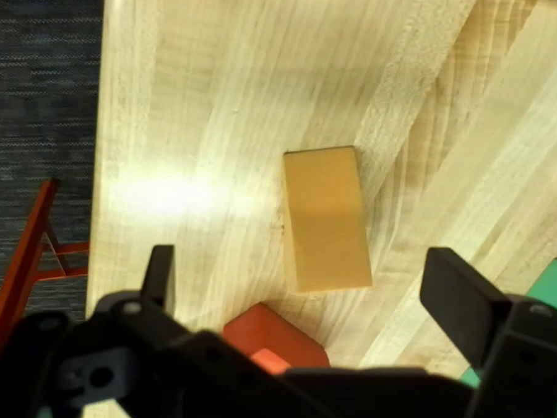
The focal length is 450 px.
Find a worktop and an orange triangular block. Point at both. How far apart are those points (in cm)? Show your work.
Worktop: pixel (217, 82), depth ≈ 22.0 cm
Orange triangular block: pixel (331, 223), depth ≈ 23.2 cm
Gap across the image ≈ 9.0 cm
Depth gap = 23.2 - 22.0 = 1.2 cm
Distance = √(gap across the image² + depth gap²) = √(9.0² + 1.2²) = 9.1 cm
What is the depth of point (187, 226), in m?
0.27
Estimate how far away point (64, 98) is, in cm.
119.4
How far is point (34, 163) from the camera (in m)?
1.31
